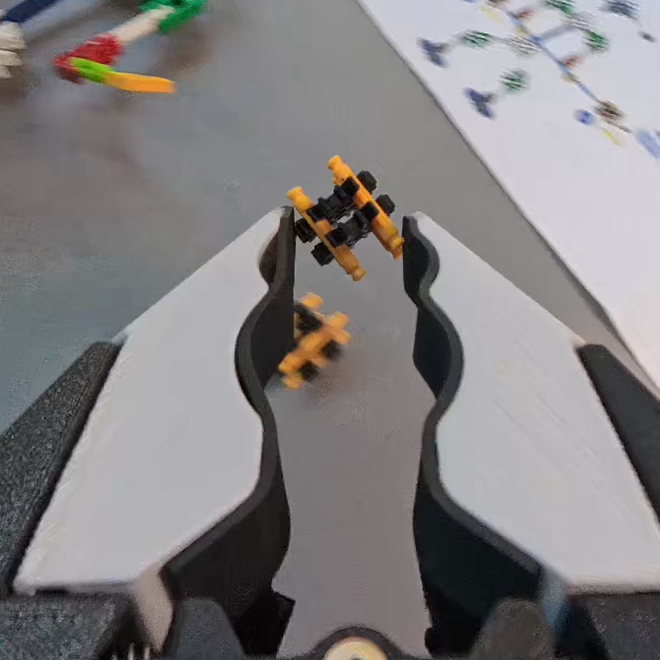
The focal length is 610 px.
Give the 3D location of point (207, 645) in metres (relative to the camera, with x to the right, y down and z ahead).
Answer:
(-0.011, 0.029, 0.060)

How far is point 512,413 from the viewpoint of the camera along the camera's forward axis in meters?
0.083

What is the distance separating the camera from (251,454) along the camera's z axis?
3.09 inches

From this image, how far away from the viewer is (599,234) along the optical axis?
230 millimetres

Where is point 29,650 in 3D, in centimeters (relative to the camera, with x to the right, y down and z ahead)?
(-2.8, 2.9, 6.1)

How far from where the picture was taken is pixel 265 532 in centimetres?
7.4

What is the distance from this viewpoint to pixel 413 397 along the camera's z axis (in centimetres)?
20.5

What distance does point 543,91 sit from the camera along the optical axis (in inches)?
9.79

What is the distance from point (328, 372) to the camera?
20.6 cm

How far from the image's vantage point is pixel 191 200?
221 mm

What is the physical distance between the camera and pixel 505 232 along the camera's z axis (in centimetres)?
22.7
